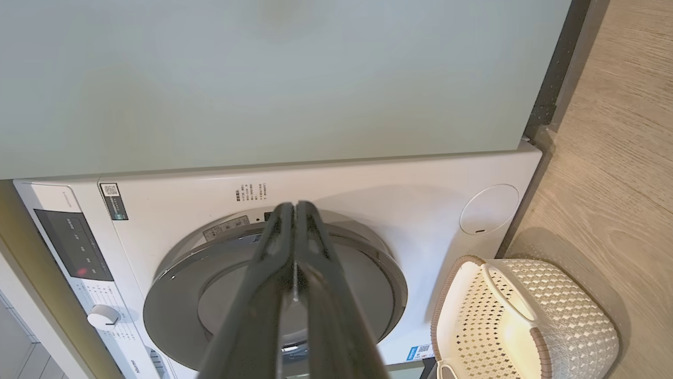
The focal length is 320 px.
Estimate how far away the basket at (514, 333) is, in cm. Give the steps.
True size ≈ 31.4 cm
Endpoints: (431, 333), (616, 333)
Apparent size = 616 − 431 = 185 px
Distance from the camera = focal length × true size / apparent size = 320 × 31.4 / 185 = 54.3 cm
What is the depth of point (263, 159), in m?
0.451
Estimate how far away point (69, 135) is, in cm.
40.0
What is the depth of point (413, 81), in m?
0.419
